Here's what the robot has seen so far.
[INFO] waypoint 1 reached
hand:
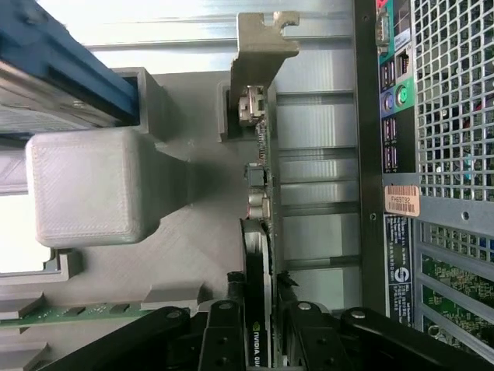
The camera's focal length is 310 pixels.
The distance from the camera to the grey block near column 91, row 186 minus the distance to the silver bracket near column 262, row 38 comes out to -2.1 cm.
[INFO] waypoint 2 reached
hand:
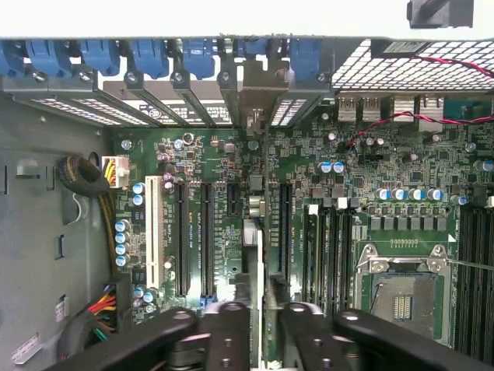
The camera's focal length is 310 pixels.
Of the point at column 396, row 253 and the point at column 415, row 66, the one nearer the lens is the point at column 415, row 66.
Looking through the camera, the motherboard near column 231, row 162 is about 24.2 cm away.
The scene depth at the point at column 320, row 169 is 23.9 cm.
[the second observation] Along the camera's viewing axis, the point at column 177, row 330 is 8.9 cm out.
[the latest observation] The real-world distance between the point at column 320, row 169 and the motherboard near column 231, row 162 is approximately 7.0 cm.
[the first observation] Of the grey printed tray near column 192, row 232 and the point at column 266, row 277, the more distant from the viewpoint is the grey printed tray near column 192, row 232.
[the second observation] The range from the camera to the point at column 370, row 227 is 24.1 cm.
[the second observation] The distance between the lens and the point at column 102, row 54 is 11.9 cm.
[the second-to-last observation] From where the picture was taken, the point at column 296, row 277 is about 22.4 cm away.
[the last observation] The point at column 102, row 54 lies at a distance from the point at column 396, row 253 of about 23.9 cm.
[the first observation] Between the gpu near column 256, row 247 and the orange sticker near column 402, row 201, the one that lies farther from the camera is the orange sticker.
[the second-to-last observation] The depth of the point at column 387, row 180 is 20.0 cm.
